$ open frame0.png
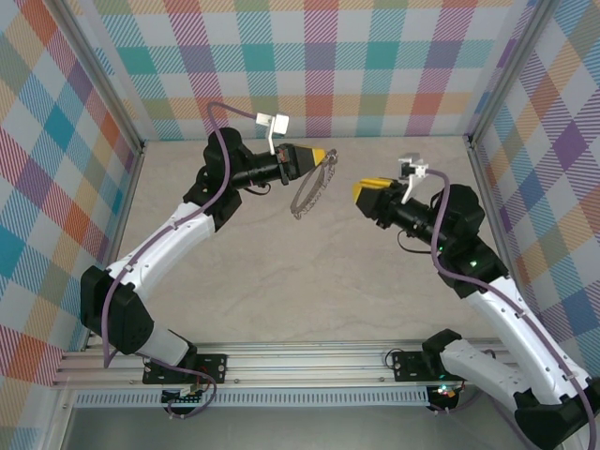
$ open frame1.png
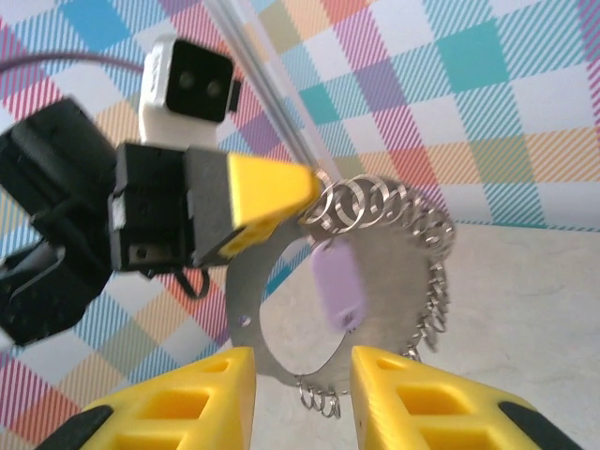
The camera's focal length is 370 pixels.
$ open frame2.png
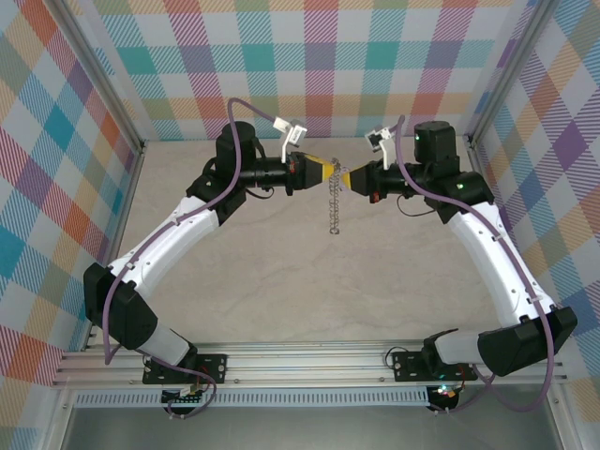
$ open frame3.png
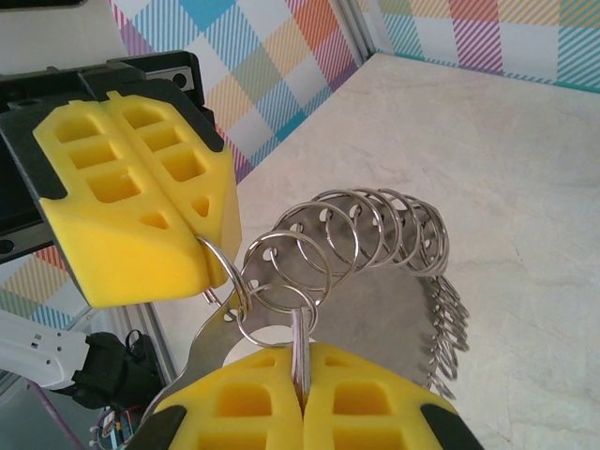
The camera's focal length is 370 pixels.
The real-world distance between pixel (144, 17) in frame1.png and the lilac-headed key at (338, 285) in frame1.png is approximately seventy-eight centimetres.
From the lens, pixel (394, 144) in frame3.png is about sixty-three centimetres away.
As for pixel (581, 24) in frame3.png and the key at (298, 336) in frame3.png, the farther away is pixel (581, 24) in frame3.png.
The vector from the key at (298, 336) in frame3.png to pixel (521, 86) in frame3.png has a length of sixty-five centimetres.
